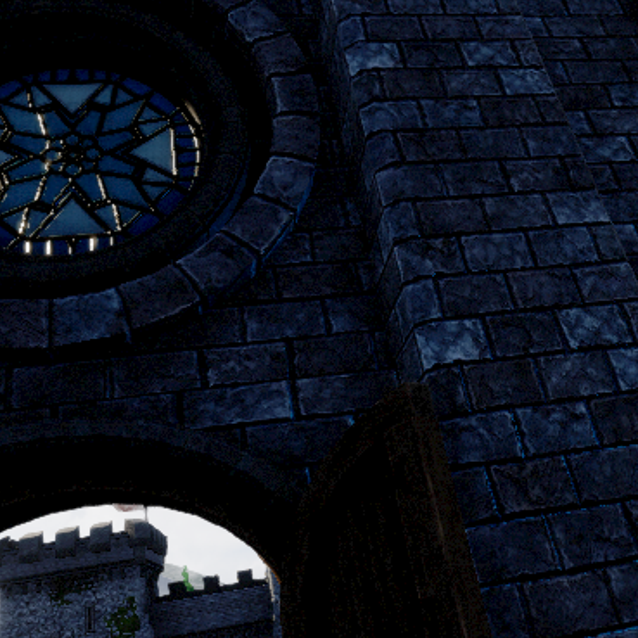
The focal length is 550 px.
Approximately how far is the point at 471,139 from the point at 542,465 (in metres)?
1.47

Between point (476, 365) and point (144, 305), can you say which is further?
point (144, 305)

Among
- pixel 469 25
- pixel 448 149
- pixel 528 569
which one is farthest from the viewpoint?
pixel 469 25

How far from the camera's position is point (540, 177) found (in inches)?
97.7

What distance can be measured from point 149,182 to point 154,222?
26cm

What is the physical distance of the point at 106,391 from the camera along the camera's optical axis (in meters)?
2.21

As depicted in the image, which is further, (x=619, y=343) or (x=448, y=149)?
(x=448, y=149)

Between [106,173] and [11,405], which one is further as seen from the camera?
[106,173]

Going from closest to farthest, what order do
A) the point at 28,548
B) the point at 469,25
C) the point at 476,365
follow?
the point at 476,365, the point at 469,25, the point at 28,548

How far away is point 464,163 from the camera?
8.11ft

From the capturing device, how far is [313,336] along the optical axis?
2432 mm

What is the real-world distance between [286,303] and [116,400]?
827mm

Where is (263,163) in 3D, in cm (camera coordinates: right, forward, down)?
(-30, 309, -82)

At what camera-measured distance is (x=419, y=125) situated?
8.36 ft

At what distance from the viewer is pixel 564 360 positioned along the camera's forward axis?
2.06 m

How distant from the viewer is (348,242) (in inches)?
106

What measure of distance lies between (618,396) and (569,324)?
322 mm

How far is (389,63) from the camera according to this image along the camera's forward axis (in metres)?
2.72

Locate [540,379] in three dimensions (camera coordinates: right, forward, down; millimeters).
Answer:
(813, 2010, 230)

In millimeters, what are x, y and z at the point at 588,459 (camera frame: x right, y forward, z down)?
(942, 1882, 494)

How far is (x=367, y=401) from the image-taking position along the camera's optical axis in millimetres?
2312

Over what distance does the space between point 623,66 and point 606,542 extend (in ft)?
9.31

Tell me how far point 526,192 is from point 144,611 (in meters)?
47.5
